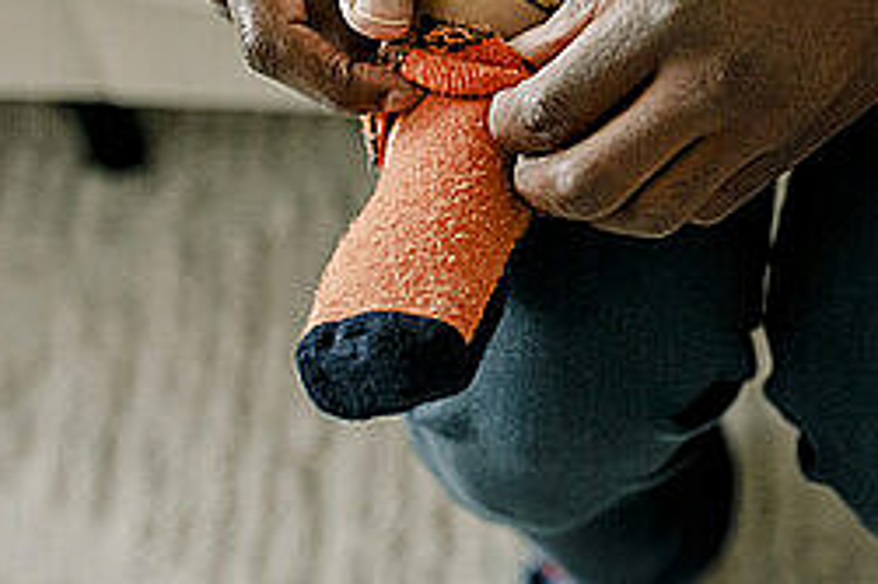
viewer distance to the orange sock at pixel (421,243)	0.987 m.
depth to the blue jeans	1.075 m.
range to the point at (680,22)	0.982 m.
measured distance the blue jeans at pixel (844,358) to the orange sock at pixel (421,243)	0.167 m.
